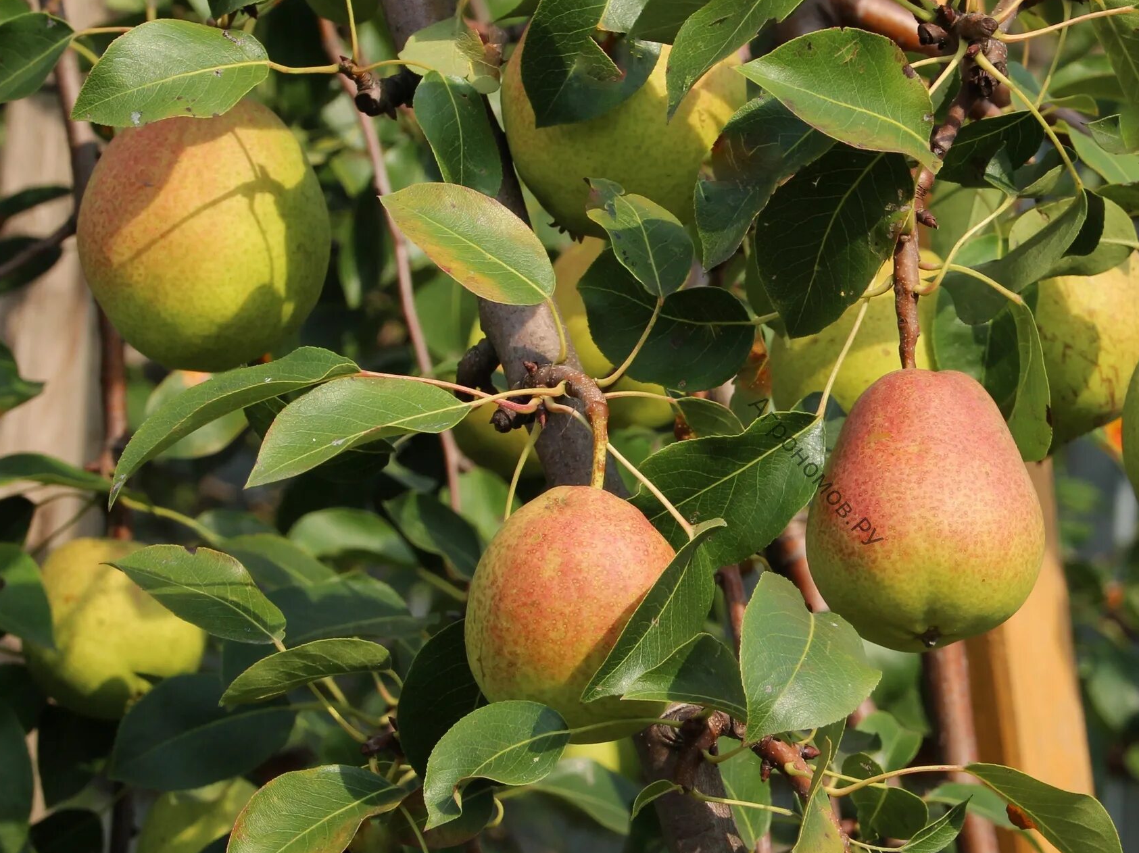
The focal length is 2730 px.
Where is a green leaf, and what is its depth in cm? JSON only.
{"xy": [223, 403], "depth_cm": 76.2}
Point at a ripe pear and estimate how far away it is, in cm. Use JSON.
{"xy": [925, 514], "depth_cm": 76.4}
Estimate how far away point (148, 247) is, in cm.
89.7
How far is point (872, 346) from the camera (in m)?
0.914
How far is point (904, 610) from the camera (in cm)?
77.0
